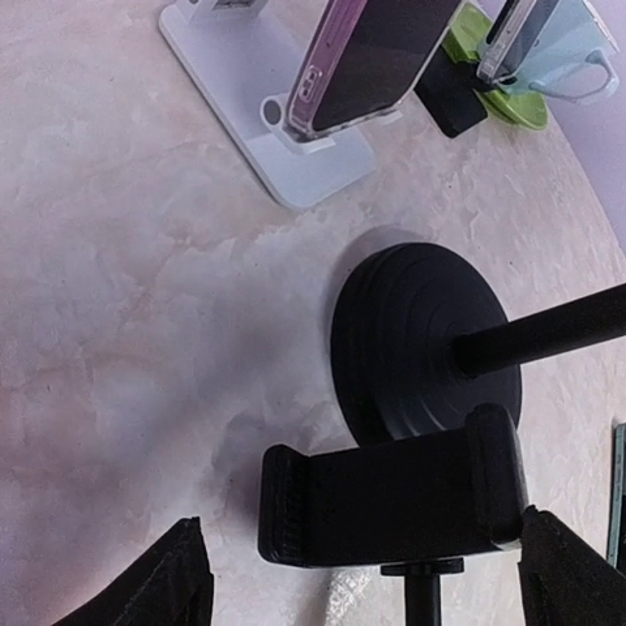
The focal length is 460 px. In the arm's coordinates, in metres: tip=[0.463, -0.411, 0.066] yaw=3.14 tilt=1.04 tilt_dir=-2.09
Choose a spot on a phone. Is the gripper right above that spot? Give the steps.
Phone: pixel (373, 46)
Going straight down, the gripper lands at: (276, 530)
Error right in the picture ≈ -0.007 m (as if seen from straight overhead; perspective puts the point's pixel right of the landing spot)
Error up in the picture ≈ 0.138 m
Picture right, in the arm's axes = (cos(yaw), sin(yaw)) = (cos(3.14), sin(3.14)) = (-1.000, 0.002)
Picture up, in the arm's axes = (-sin(yaw), cos(yaw)) = (-0.002, -1.000)
Move = error right × picture right + error up × picture up = -0.007 × (-1.000, 0.002) + 0.138 × (-0.002, -1.000) = (0.007, -0.138) m
New position = tip + move = (0.463, -0.411) + (0.007, -0.138) = (0.470, -0.549) m
Length of the move = √(0.007² + (-0.138)²) = 0.138 m
Lined up (within 0.02 m)? 0.138 ≥ 0.02, so no
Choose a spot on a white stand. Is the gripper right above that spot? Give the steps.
White stand: pixel (240, 55)
Going straight down, the gripper lands at: (276, 530)
Error right in the picture ≈ -0.031 m
Error up in the picture ≈ 0.179 m
Picture right, in the arm's axes = (cos(yaw), sin(yaw)) = (cos(3.14), sin(3.14)) = (-1.000, 0.002)
Picture up, in the arm's axes = (-sin(yaw), cos(yaw)) = (-0.002, -1.000)
Move = error right × picture right + error up × picture up = -0.031 × (-1.000, 0.002) + 0.179 × (-0.002, -1.000) = (0.031, -0.179) m
New position = tip + move = (0.463, -0.411) + (0.031, -0.179) = (0.494, -0.590) m
Length of the move = √(0.031² + (-0.179)²) = 0.182 m
Lined up (within 0.02 m)? 0.182 ≥ 0.02, so no
